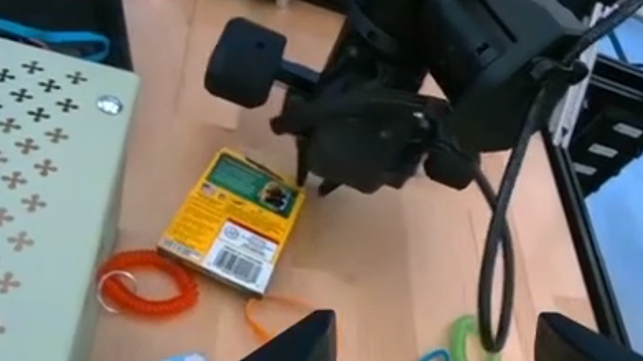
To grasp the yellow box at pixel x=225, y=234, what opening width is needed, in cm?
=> 6.9
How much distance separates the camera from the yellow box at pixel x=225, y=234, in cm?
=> 34.6
